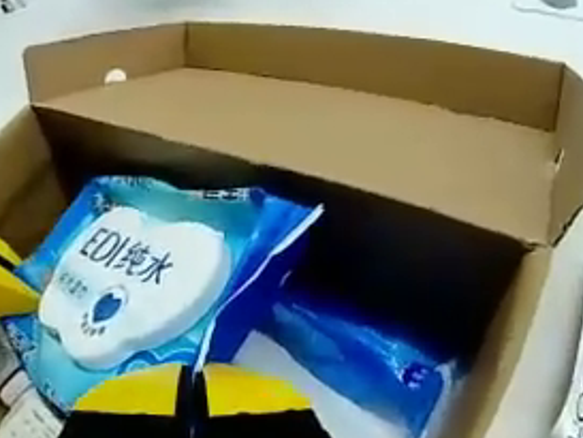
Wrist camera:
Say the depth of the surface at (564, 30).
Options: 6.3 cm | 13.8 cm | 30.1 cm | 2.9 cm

30.1 cm

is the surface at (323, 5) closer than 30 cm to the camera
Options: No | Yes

No

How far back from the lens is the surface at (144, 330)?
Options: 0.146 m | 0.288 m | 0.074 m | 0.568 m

0.146 m

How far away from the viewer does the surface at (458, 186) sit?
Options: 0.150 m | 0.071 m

0.150 m

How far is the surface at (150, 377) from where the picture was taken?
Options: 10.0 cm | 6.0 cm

10.0 cm

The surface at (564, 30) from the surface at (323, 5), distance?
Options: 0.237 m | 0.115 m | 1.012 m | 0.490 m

0.237 m

